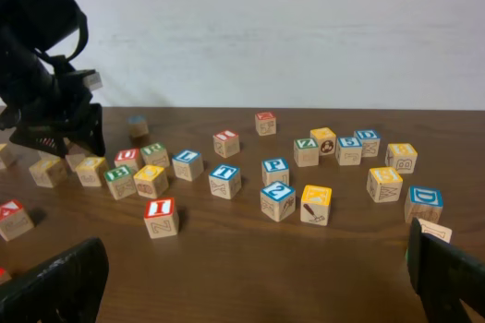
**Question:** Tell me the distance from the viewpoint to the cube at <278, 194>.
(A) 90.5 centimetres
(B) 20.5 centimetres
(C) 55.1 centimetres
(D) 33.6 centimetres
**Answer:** (D) 33.6 centimetres

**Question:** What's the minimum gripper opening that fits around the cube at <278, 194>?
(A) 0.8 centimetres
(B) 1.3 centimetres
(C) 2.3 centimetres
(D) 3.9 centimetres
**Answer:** (D) 3.9 centimetres

